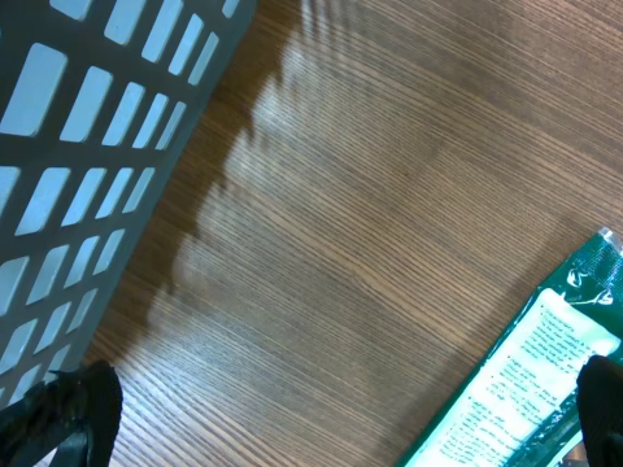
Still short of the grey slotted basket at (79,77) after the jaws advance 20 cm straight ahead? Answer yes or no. no
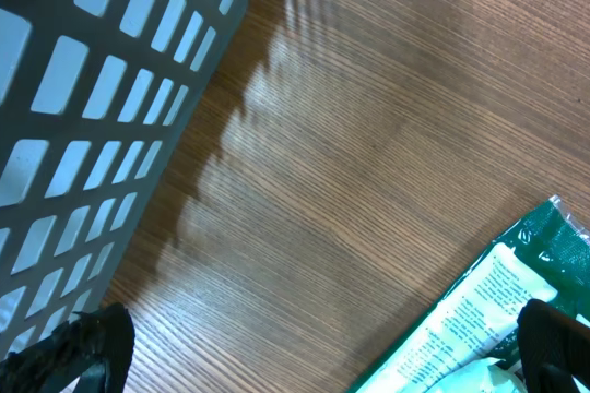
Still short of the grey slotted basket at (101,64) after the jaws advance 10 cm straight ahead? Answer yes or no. no
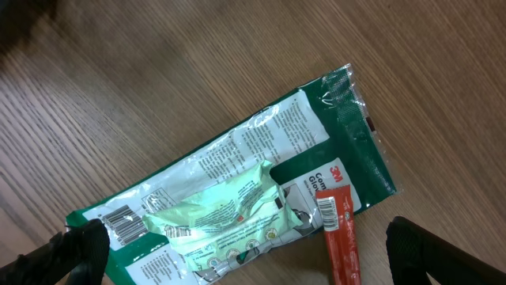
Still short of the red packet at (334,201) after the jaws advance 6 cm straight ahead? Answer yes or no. yes
